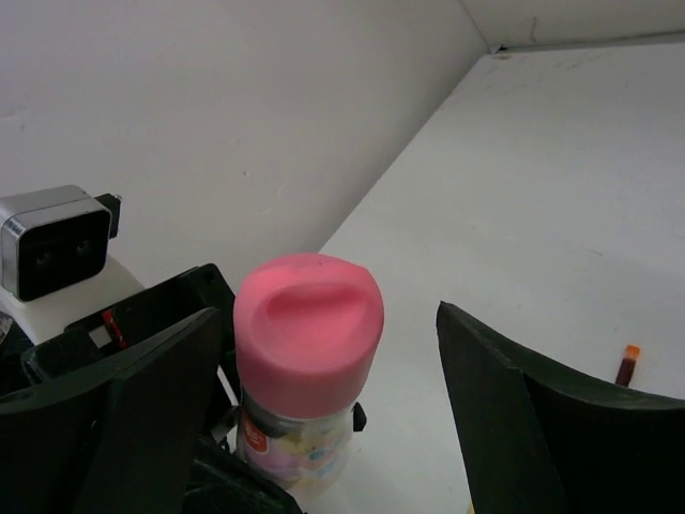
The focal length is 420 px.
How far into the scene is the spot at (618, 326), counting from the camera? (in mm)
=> Estimated at 351 mm.
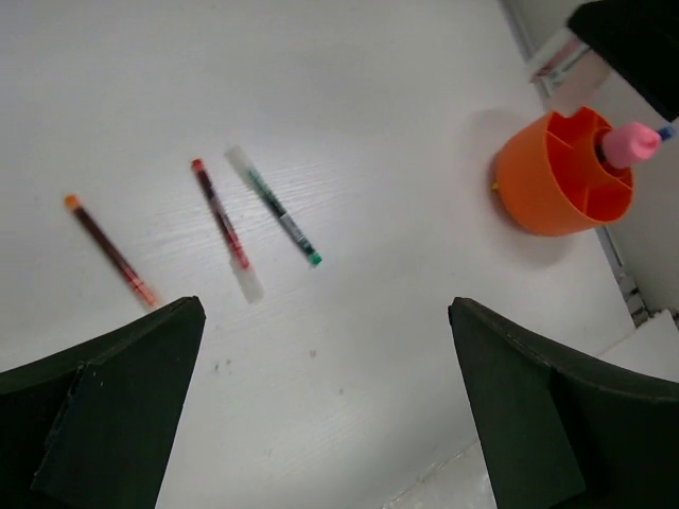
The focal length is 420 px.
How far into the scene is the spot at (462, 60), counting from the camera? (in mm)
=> Estimated at 564 mm.
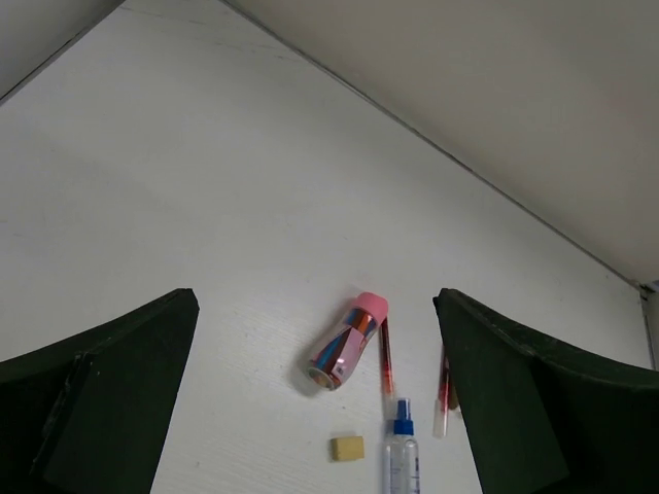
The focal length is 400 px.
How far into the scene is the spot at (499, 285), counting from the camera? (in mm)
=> Estimated at 660 mm.
